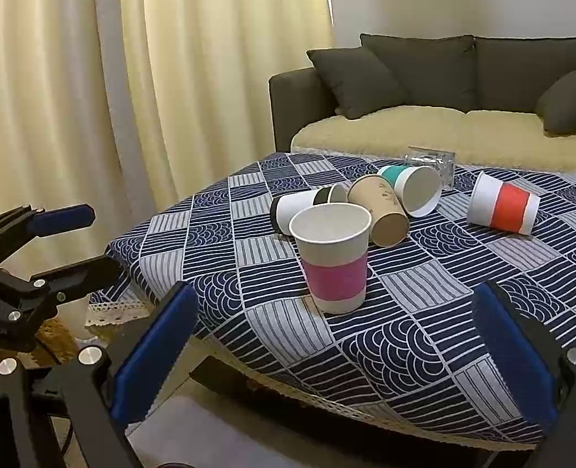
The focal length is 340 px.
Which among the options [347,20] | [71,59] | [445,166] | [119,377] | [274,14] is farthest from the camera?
[347,20]

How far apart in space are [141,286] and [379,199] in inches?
14.35

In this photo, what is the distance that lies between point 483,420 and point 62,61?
43.23 inches

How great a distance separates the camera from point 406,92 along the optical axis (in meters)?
1.289

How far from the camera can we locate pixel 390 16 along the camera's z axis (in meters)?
1.361

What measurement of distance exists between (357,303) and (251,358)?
139 mm

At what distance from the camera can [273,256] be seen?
0.431m

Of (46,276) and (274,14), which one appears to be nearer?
(46,276)

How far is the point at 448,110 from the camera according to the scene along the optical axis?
116.6 centimetres

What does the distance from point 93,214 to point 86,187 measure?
0.754m

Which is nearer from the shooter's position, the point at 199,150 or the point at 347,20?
the point at 199,150

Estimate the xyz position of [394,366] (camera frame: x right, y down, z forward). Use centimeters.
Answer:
(8.7, 11.6, 26.8)

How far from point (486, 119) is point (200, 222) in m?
1.027

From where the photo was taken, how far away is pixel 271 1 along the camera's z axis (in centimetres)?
129.4

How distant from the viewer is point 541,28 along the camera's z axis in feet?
3.158

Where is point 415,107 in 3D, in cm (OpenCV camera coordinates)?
(51.1, -50.4, 123.8)

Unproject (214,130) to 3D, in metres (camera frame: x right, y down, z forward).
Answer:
(-0.288, -0.388, 1.244)

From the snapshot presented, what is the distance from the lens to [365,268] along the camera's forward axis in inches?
12.11

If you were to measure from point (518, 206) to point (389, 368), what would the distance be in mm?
259

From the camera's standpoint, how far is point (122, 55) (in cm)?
77.7

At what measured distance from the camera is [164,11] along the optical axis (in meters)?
0.911

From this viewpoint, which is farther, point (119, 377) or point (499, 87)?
point (499, 87)

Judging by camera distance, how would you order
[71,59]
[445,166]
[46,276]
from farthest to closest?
[71,59]
[445,166]
[46,276]
